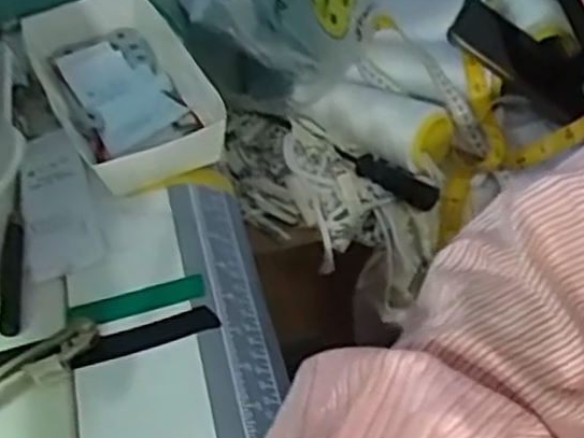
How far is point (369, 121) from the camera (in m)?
0.730
